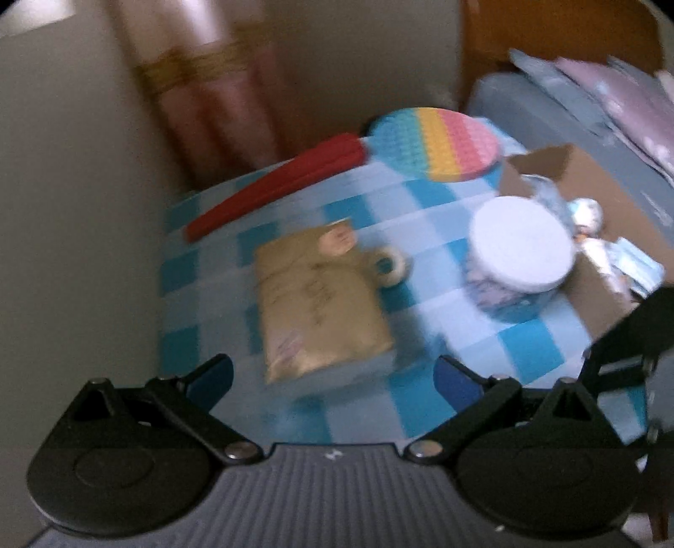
1. In image coordinates, is the tissue pack located right or left of the open cardboard box near (546, 164)?
[a] left [b] right
[a]
2. Relative to the open cardboard box near (546, 164), how far left/right, up/down and forward/back is the white-lidded jar near (520, 253), using the camera's directions?
[a] right by 4.6 inches / down by 4.8 inches / back by 3.4 inches [b] left by 4.6 inches / down by 4.8 inches / back by 3.4 inches [c] left by 4.6 inches / up by 4.8 inches / back by 3.4 inches [d] right by 4.6 inches / up by 4.8 inches / back by 3.4 inches
[b]
3. Is the tissue pack down or up from the open cardboard box near (546, 164), going by the image?
[a] down [b] up
[a]
